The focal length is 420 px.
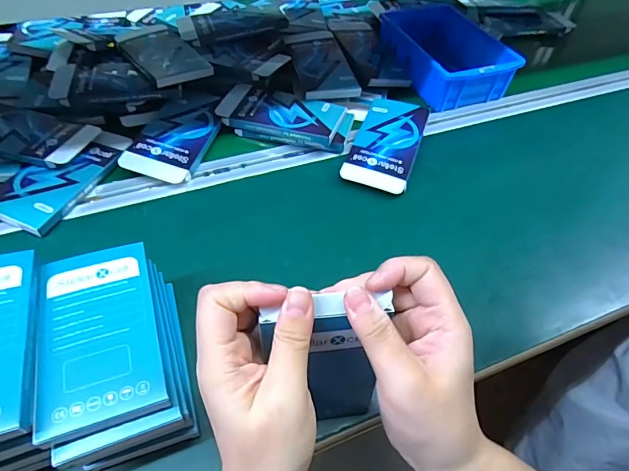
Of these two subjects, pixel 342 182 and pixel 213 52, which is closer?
pixel 342 182

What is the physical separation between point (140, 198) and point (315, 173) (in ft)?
0.66

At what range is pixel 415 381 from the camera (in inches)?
8.28

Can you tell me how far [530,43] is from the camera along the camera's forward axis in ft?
2.52

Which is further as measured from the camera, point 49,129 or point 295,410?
point 49,129

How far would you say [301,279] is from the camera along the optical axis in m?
0.40

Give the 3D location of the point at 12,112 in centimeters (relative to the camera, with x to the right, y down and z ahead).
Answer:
(-35.5, -14.5, 48.8)

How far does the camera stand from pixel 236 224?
1.457 ft

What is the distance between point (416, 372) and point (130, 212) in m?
0.35

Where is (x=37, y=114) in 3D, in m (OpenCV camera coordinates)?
(-0.326, -0.143, 0.490)

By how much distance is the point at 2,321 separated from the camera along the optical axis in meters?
0.27

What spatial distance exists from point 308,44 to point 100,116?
30.5cm

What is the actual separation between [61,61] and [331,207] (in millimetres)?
421

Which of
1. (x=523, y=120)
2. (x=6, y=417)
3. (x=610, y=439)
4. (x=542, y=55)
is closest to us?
(x=6, y=417)

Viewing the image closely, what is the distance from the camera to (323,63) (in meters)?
0.57

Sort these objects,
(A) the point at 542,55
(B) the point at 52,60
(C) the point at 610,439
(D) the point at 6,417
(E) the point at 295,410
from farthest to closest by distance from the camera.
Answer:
1. (A) the point at 542,55
2. (B) the point at 52,60
3. (C) the point at 610,439
4. (D) the point at 6,417
5. (E) the point at 295,410

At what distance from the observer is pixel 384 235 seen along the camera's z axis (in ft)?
1.44

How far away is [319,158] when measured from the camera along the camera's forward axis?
512mm

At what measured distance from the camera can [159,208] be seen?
1.469 feet

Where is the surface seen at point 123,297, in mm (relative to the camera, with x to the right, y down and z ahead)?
(-140, 46, 303)

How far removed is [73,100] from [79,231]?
0.599 ft

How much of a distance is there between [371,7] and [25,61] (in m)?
0.53

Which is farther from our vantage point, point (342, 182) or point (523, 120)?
point (523, 120)
